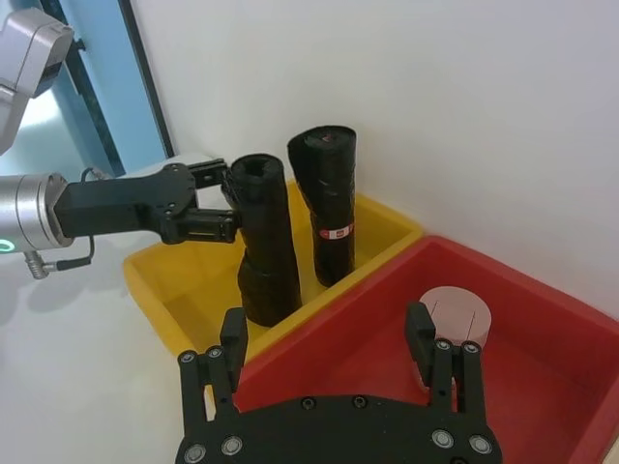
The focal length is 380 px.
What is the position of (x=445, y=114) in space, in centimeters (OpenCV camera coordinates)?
(11.1, -9.5, 30.5)

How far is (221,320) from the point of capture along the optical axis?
1.274ft

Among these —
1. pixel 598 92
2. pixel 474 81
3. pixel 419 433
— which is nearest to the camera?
pixel 419 433

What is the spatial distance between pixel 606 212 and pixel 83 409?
1.399 ft

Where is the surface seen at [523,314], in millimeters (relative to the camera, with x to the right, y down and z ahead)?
(176, 67, 308)

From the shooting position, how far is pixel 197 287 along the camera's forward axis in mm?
424

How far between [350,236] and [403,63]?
6.37 inches

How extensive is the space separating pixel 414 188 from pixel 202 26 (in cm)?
39.8

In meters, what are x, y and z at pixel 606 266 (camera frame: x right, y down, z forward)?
(0.206, 0.023, 0.260)

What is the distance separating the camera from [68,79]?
1.509 meters

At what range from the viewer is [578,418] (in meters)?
0.276

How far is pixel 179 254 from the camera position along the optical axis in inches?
15.59

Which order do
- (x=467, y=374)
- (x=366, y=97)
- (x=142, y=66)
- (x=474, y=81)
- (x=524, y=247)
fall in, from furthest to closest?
(x=142, y=66), (x=366, y=97), (x=524, y=247), (x=474, y=81), (x=467, y=374)

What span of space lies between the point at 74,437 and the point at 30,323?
0.165 m

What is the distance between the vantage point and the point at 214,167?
1.035 feet

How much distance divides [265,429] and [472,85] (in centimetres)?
27.1

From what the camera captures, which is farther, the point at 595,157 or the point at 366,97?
the point at 366,97

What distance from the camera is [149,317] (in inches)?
11.91

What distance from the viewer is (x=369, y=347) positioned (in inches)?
13.54

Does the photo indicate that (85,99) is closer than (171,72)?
No

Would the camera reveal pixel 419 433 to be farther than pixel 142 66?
No

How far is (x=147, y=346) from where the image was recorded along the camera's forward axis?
36.8cm

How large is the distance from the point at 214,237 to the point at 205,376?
15.4 cm
